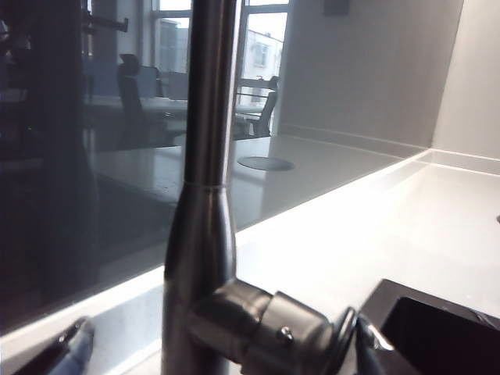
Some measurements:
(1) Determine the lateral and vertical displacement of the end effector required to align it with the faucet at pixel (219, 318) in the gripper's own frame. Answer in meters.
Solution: left by 0.010 meters and down by 0.067 meters
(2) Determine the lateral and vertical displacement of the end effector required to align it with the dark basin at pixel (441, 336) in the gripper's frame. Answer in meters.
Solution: right by 0.190 meters and down by 0.218 meters
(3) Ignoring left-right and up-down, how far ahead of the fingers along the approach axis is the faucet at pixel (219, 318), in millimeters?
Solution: 62 millimeters
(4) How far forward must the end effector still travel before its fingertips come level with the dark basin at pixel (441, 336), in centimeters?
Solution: 17.4 centimeters
